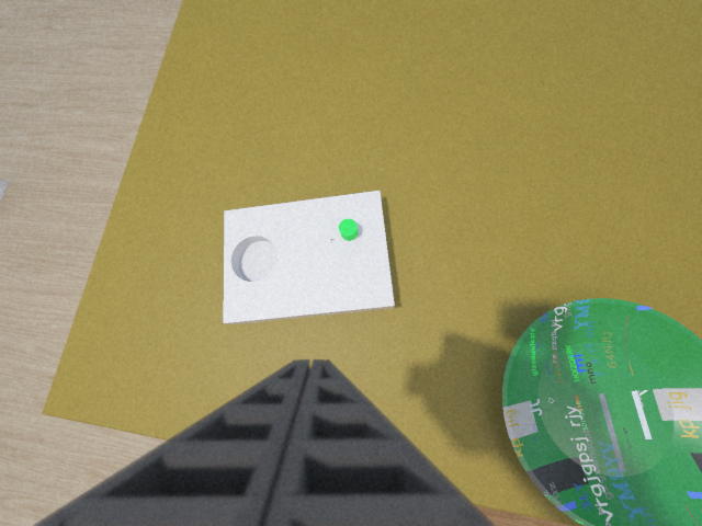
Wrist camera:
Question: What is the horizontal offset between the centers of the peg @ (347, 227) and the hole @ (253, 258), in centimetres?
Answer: 10 cm

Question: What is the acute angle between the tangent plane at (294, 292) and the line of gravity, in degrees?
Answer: 90 deg

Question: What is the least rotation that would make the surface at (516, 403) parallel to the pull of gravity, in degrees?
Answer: 58 deg

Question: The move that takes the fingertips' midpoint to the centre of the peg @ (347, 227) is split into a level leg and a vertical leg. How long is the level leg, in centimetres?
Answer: 12 cm

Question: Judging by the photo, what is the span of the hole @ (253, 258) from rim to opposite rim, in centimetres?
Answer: 5 cm

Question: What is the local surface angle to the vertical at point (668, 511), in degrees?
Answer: 59 deg

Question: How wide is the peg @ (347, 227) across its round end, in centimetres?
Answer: 2 cm

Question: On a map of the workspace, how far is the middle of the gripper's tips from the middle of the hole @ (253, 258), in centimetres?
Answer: 15 cm

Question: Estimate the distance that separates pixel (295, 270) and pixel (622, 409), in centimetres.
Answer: 33 cm

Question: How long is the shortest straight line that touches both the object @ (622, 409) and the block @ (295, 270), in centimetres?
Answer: 11 cm

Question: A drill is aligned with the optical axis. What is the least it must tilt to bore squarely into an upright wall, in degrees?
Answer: 75 deg

